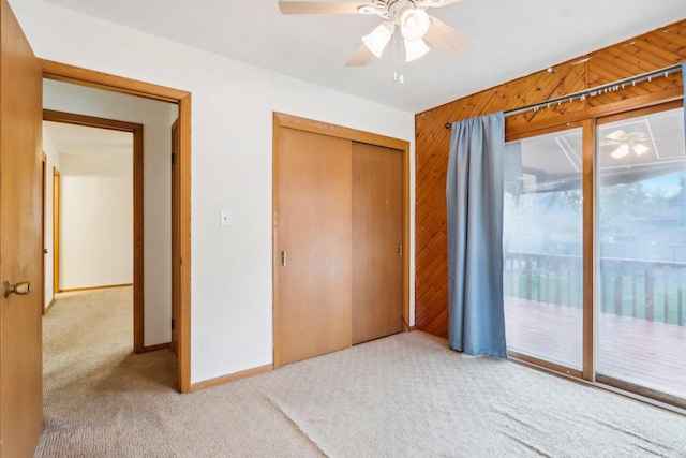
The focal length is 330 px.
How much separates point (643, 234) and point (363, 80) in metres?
2.41

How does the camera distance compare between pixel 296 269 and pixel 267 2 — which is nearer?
pixel 267 2

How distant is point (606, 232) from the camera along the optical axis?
246cm

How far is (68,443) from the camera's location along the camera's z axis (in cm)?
178

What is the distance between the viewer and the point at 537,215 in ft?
9.28

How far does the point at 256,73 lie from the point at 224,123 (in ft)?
1.70

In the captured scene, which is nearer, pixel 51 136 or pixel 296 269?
pixel 296 269

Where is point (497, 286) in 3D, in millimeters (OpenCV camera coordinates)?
(1358, 508, 2902)

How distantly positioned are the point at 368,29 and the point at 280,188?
136cm

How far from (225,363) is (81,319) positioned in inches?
113

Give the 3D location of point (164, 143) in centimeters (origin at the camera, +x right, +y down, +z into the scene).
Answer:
(-177, -85, 329)

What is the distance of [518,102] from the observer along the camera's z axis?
2859mm

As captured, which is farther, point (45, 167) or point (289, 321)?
point (45, 167)

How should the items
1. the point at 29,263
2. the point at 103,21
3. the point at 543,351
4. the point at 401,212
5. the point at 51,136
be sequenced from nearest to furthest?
the point at 29,263
the point at 103,21
the point at 543,351
the point at 401,212
the point at 51,136

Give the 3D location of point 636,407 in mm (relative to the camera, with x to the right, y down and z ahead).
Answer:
(1889, 1147, 2133)

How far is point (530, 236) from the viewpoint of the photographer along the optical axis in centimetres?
288

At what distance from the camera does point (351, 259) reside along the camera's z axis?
10.8ft

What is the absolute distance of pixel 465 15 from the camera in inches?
77.9

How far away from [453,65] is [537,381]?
2526 mm

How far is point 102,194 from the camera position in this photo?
616 centimetres

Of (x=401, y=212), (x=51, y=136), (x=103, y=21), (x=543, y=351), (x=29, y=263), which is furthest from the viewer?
(x=51, y=136)

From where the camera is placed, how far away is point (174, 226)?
10.4 feet

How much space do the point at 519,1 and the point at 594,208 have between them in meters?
1.56
